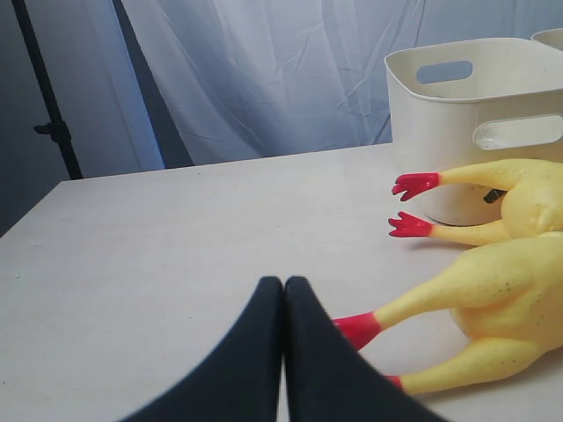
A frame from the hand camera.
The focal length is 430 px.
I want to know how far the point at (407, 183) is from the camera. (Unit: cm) 41.1
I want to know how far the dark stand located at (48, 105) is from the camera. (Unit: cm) 77.6
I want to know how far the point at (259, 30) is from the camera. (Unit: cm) 78.2
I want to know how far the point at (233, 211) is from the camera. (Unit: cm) 56.1
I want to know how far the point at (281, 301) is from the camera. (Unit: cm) 10.0
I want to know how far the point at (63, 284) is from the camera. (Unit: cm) 47.4
